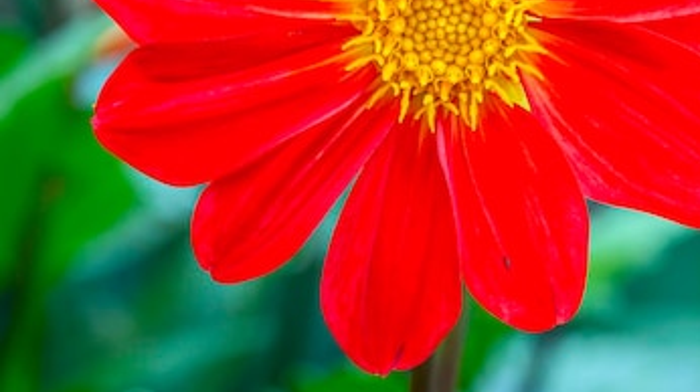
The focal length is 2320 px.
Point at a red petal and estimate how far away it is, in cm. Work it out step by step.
Position in the image: (221, 102)
Edges: (96, 130), (367, 71)
Size in the image = sqrt((367 - 96)^2 + (130 - 71)^2) = 277 px
Real size ≈ 2.9 cm
Depth = focal length * real size / size in the image = 2320 * 2.9 / 277 = 24.3 cm
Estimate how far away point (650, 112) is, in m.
0.244
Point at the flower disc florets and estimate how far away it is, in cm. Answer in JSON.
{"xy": [446, 29], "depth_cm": 25.6}
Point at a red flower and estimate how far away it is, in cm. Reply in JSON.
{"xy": [446, 7], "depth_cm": 25.5}
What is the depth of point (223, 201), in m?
0.242
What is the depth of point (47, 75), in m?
0.313
